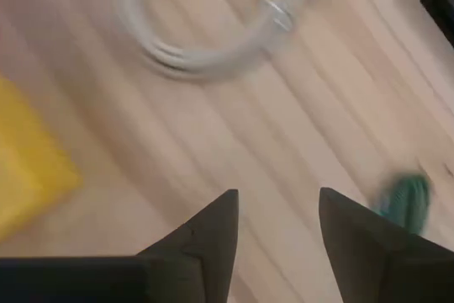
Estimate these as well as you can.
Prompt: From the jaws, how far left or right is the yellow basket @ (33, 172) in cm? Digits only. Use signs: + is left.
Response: 15.9

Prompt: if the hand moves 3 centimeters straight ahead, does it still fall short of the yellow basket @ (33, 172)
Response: yep

